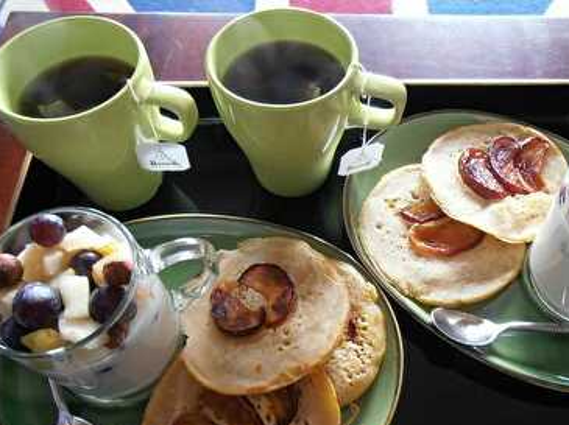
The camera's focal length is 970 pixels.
[request] Please tell me the depth of the metal spoon at <493, 330> as seen from the camera. Answer in a sentence.
[reply] Along the camera's viewing axis, the metal spoon at <493, 330> is 20.2 in out.
[request] Which is further off, the green ceramic mug at <98, 125> or the point at <181, 45>? Answer in a sentence.
[reply] Looking at the green ceramic mug at <98, 125> and the point at <181, 45>, the one further back is the point at <181, 45>.
[request] What distance separates the green plate at <125, 424> from the camera? Answer in a sentence.
[reply] Measured from the camera, the green plate at <125, 424> is 19.3 in away.
